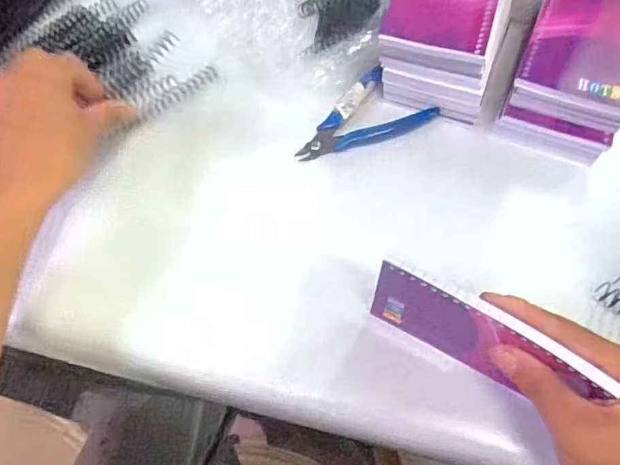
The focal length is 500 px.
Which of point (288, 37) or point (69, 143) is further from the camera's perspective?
point (288, 37)

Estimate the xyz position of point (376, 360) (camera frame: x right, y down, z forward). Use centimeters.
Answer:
(4.4, 8.4, 32.7)

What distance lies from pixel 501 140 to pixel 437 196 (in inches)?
2.64

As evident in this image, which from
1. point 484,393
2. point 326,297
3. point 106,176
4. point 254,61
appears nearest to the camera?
point 484,393

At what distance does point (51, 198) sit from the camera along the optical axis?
32.1cm

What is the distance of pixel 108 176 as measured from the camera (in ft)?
1.269

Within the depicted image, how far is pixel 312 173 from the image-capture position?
39.1cm

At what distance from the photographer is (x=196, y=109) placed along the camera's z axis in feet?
1.381

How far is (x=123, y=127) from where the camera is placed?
41.6 cm

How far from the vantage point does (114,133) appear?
0.411 m

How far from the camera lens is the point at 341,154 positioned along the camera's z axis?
1.297 ft

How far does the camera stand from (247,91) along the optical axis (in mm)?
425

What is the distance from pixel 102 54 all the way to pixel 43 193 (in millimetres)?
194

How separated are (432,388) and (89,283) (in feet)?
0.798

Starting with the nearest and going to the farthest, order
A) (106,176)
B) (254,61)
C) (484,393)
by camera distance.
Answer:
(484,393) → (106,176) → (254,61)

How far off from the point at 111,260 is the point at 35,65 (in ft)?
0.452

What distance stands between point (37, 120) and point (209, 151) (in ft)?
0.414

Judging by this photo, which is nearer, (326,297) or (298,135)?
(326,297)

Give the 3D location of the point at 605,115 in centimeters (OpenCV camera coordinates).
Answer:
(21.4, -8.5, 35.6)

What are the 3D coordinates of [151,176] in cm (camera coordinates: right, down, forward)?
(-12.2, -4.3, 38.7)

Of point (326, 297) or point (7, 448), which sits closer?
point (326, 297)

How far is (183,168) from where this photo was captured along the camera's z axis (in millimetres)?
392

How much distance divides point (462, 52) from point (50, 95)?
0.282 m
